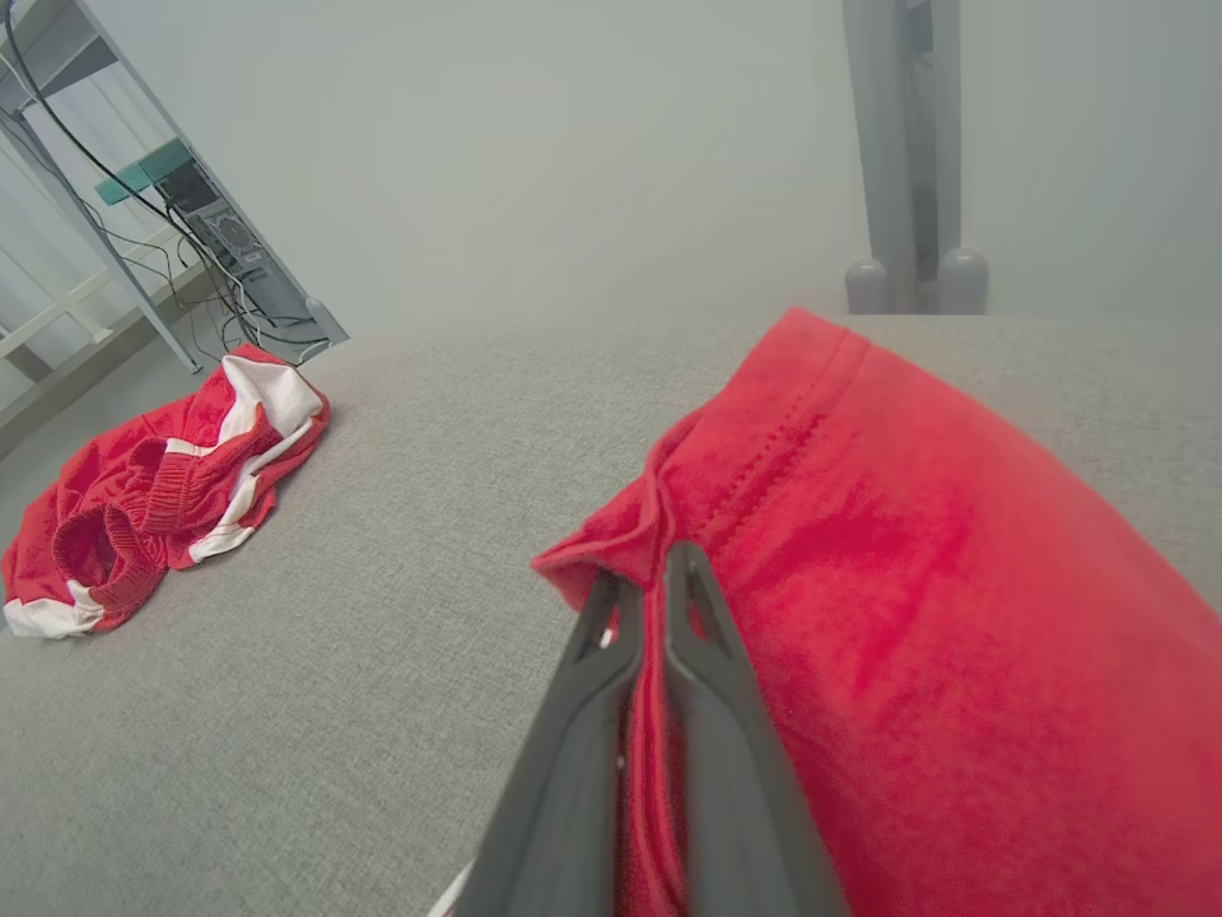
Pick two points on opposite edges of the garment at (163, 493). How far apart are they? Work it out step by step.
Physical span ~ 19.7 cm
Endpoints: (8, 598), (317, 391)
Span in the image = sqrt((317 - 8)**2 + (598 - 391)**2) = 372 px
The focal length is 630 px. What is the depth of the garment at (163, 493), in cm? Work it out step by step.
Depth = focal length * physical span / span in the image = 630 * 19.7 / 372 = 33.4 cm
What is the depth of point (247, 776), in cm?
21.7
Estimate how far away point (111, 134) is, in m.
1.776
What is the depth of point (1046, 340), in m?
0.236
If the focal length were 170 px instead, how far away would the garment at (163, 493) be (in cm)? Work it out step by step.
Depth = focal length * physical span / span in the image = 170 * 19.7 / 372 = 9.0 cm
